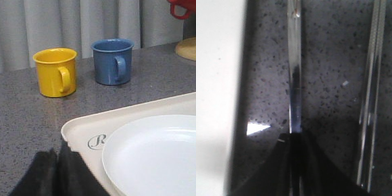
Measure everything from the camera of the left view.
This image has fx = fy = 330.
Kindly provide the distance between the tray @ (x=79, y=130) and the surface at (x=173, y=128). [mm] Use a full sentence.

The surface at (x=173, y=128) lies at a distance from the tray @ (x=79, y=130) of about 126 millimetres.

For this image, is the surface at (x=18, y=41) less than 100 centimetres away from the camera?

yes

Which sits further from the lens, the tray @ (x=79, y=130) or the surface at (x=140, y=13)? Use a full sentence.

From the camera's viewpoint, the farther of the surface at (x=140, y=13) and the tray @ (x=79, y=130) is the surface at (x=140, y=13).

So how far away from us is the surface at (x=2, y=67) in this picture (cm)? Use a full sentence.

From the lens, the surface at (x=2, y=67) is about 70.6 centimetres away.

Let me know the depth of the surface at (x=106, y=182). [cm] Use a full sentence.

From where the picture was taken, the surface at (x=106, y=182) is about 36.8 centimetres away.

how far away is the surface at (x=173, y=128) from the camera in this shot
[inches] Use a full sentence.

In this image, the depth of the surface at (x=173, y=128) is roughly 17.8 inches.

